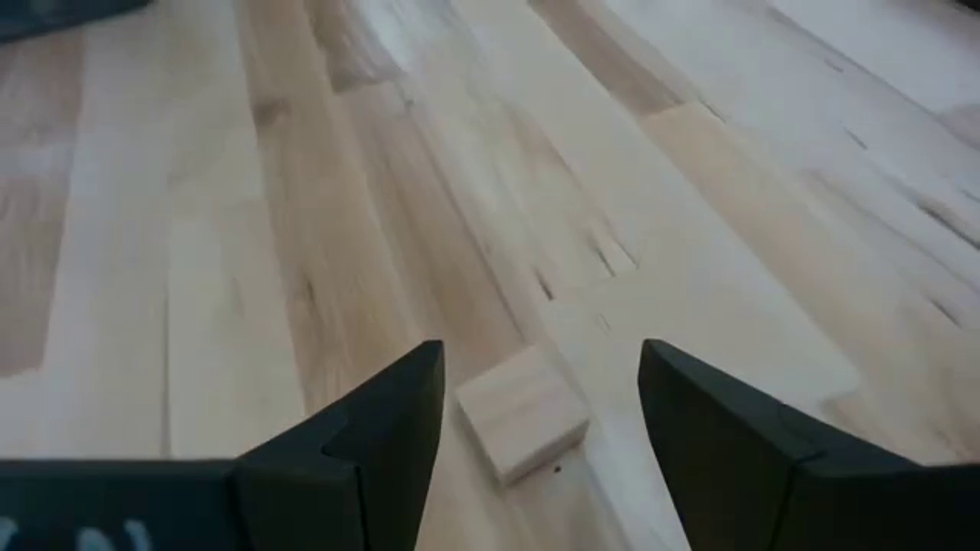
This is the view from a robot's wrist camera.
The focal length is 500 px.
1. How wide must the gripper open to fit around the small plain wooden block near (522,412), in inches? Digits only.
1.2
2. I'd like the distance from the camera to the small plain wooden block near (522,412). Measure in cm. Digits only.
14.8
